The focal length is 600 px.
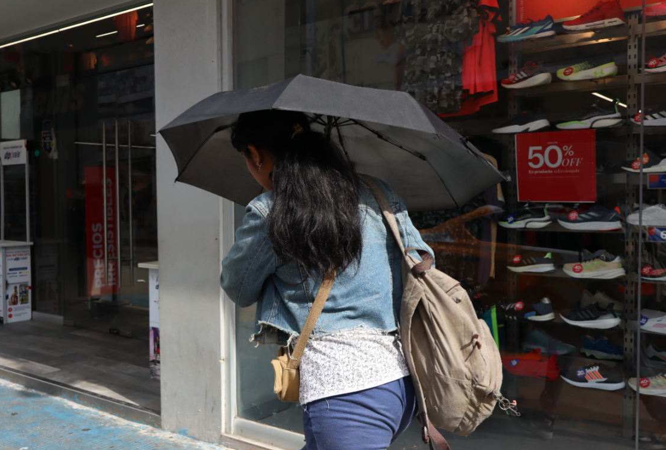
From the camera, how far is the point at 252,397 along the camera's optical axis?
12.8ft

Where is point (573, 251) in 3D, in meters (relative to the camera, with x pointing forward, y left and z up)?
(3.22, -1.29, -0.14)

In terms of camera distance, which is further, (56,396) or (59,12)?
(59,12)

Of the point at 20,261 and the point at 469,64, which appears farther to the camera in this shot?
the point at 20,261

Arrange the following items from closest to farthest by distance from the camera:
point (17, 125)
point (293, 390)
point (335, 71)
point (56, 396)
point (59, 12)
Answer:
1. point (293, 390)
2. point (335, 71)
3. point (56, 396)
4. point (59, 12)
5. point (17, 125)

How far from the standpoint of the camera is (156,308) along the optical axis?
4.88 meters

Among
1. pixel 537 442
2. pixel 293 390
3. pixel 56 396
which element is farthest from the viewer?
pixel 56 396

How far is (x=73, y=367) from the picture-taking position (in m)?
5.40

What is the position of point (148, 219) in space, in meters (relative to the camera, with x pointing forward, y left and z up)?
(6.60, 2.05, 0.06)

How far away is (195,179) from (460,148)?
3.79 ft

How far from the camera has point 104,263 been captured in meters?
6.95

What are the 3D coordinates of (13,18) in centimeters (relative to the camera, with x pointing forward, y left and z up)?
(663, 356, 231)

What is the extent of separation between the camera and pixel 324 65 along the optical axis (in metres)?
3.75

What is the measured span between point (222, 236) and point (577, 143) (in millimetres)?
2121

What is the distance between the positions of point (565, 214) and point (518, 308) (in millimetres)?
597

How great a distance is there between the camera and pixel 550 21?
3.25m

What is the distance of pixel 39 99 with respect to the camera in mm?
7454

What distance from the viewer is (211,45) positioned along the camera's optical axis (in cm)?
371

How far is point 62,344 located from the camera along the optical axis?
6.35 m

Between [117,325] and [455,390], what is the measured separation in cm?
589

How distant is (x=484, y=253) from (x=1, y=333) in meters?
5.91

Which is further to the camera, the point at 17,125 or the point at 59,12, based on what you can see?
the point at 17,125

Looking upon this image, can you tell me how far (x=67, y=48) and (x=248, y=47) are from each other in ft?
14.4
